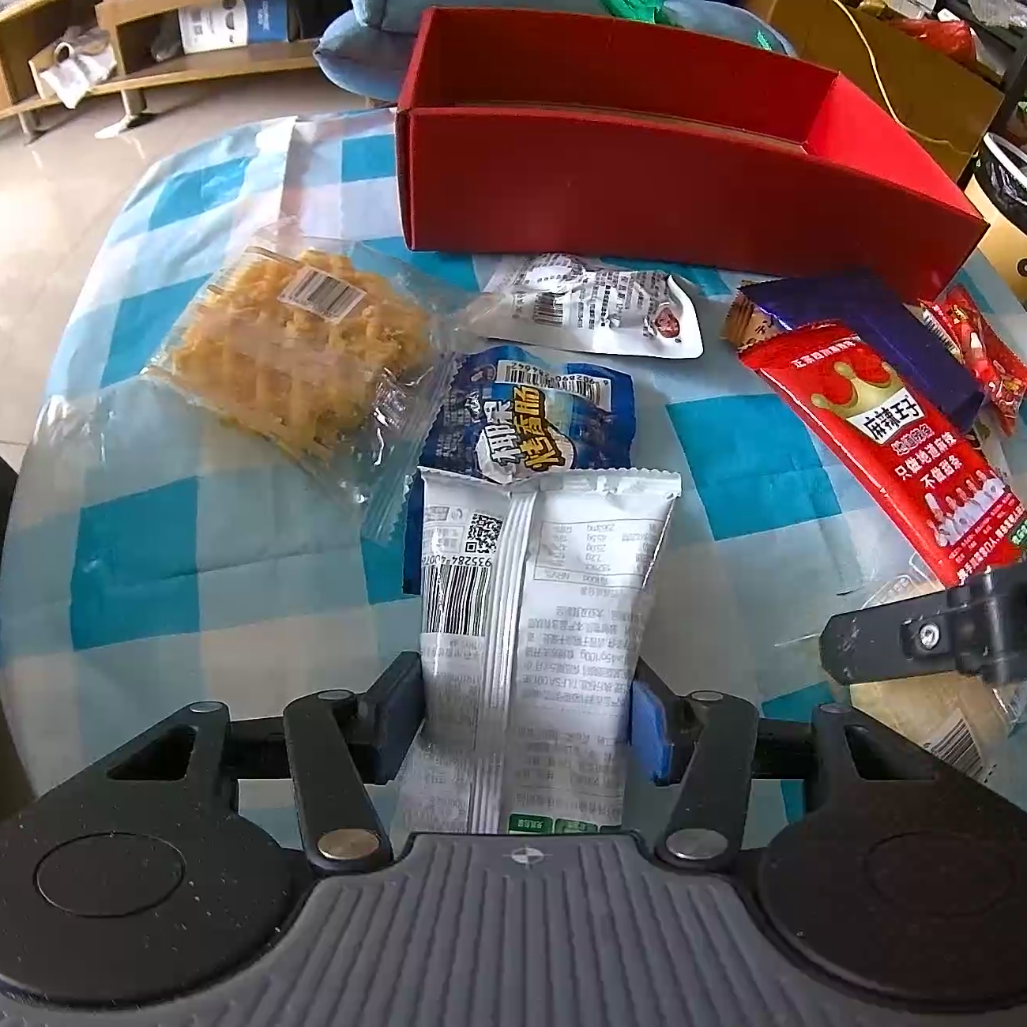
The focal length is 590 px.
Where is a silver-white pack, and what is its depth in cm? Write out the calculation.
Pixel: (536, 585)
Edges: (420, 643), (636, 659)
Apparent span = sqrt((636 - 420)^2 + (659 - 643)^2) = 217 px
Real span ≈ 5.1 cm
Depth = focal length * real span / apparent span = 590 * 5.1 / 217 = 13.9 cm
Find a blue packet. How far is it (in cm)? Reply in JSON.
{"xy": [528, 419], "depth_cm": 17.5}
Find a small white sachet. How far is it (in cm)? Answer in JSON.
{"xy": [592, 309], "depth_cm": 20.4}
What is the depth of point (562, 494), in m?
0.15
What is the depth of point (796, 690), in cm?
16.5
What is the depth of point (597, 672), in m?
0.13
